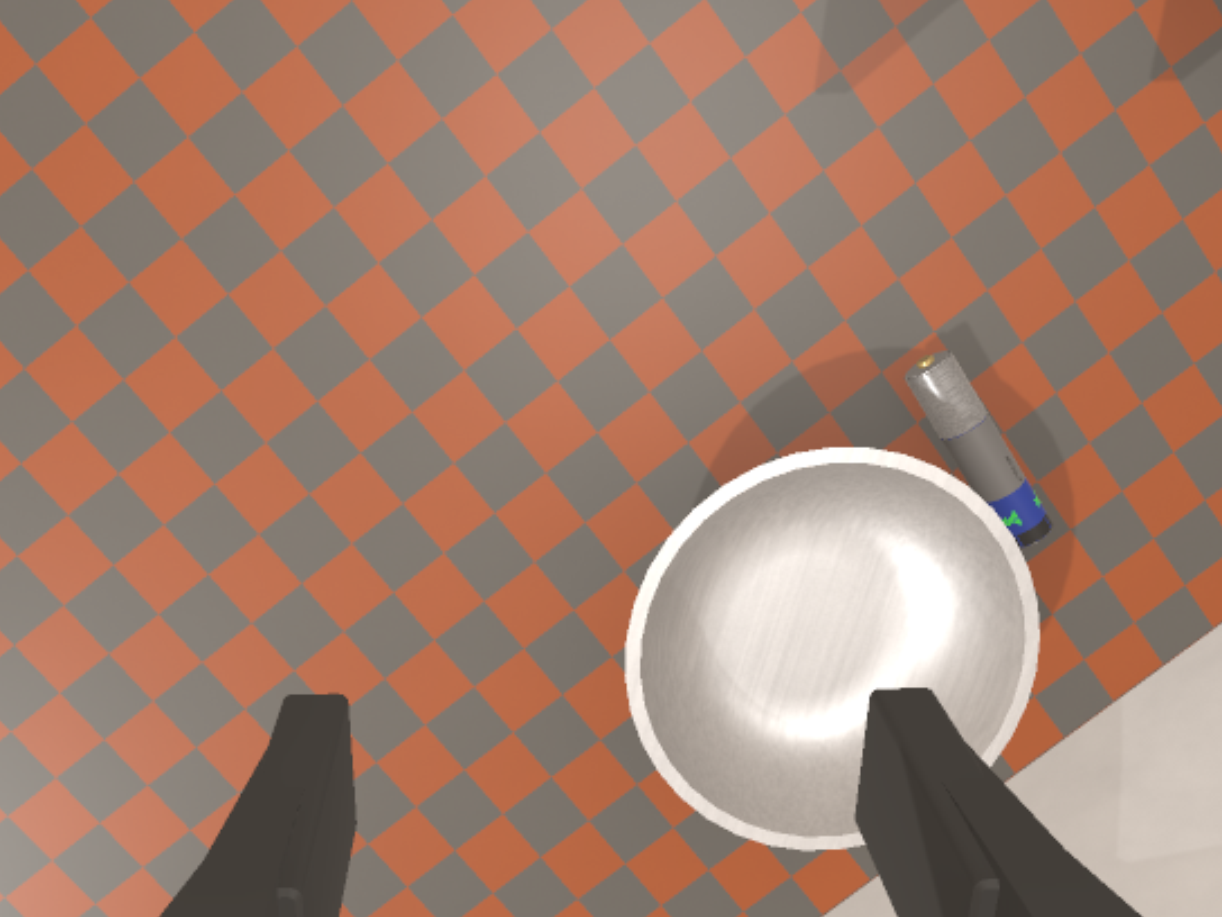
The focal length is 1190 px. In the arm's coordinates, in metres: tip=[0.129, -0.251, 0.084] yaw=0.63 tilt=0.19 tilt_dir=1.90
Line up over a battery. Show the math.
Battery: pixel (978, 446)
Going straight down, the gripper lands at: (527, 512)
Gap right in the image ≈ 0.092 m
Gap up in the image ≈ 0.014 m
Image right, in the arm's axes = (cos(yaw), sin(yaw)) = (cos(0.63), sin(0.63)) = (0.808, 0.589)
Image up, in the arm's axes = (-sin(yaw), cos(yaw)) = (-0.589, 0.808)
Move = gap right * image right + gap up * image up = 0.092 * (0.808, 0.589) + 0.014 * (-0.589, 0.808) = (0.066, 0.065) m
Target = tip + move = (0.129, -0.251) + (0.066, 0.065) = (0.195, -0.186) m
Length of the move = sqrt(0.066^2 + 0.065^2) = 0.093 m
Lined up to begin with (within 0.02 m)? 0.093 >= 0.02, so no
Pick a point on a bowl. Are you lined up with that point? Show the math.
Bowl: pixel (823, 630)
Going straight down, the gripper lands at: (527, 512)
Gap right in the image ≈ 0.064 m
Gap up in the image ≈ -0.027 m
Image right, in the arm's axes = (cos(yaw), sin(yaw)) = (cos(0.63), sin(0.63)) = (0.808, 0.589)
Image up, in the arm's axes = (-sin(yaw), cos(yaw)) = (-0.589, 0.808)
Move = gap right * image right + gap up * image up = 0.064 * (0.808, 0.589) + (-0.027) * (-0.589, 0.808) = (0.068, 0.016) m
Target = tip + move = (0.129, -0.251) + (0.068, 0.016) = (0.197, -0.235) m
Length of the move = sqrt(0.068^2 + 0.016^2) = 0.070 m
Lined up (within 0.02 m)? 0.070 >= 0.02, so no
